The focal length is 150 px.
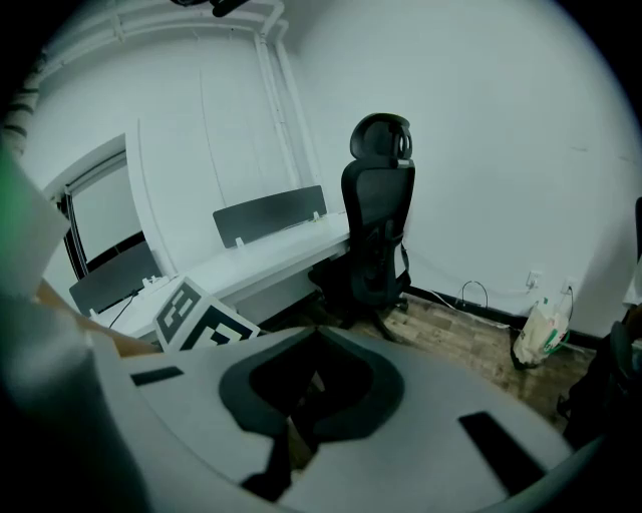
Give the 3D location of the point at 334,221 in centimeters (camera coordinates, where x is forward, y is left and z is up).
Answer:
(86.8, -8.8, 19.2)

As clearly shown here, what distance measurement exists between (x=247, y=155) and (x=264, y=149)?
0.141 metres

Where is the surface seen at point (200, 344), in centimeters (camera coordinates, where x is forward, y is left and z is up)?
(9.7, 10.0, -7.5)

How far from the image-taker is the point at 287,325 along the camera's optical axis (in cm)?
121.3

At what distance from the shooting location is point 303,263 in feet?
1.729

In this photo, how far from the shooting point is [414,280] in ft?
3.597

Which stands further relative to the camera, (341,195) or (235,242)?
(341,195)

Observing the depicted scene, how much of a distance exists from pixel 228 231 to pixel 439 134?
4.383ft

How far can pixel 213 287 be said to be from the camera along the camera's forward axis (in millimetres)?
405

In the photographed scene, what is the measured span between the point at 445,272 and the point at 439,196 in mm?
508

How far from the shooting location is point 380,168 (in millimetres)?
456

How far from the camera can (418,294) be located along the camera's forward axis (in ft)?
3.594

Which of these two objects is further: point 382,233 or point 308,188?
point 308,188

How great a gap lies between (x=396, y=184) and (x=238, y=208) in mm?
870

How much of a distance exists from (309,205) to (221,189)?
0.630 m

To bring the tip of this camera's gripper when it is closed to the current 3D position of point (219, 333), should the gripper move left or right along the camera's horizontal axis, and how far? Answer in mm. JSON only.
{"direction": "left", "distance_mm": 81}

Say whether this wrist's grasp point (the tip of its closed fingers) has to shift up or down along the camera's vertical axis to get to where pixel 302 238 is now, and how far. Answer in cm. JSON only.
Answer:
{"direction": "up", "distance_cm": 12.4}

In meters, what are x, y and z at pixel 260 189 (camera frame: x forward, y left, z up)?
(1.009, 0.425, 0.470)

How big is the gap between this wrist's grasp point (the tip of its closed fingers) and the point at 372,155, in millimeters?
517

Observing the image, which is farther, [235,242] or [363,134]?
[235,242]

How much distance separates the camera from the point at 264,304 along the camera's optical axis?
46.05 inches

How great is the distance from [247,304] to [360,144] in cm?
121.6

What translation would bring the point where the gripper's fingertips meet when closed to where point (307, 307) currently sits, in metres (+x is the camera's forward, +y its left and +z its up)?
(1.279, 0.105, -0.439)

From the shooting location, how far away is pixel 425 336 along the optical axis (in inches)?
31.10

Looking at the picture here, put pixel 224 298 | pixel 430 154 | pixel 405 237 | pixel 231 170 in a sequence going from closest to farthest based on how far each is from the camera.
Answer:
1. pixel 224 298
2. pixel 430 154
3. pixel 231 170
4. pixel 405 237

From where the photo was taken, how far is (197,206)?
79.2 cm

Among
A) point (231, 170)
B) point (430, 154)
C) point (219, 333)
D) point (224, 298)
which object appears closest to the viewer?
point (219, 333)
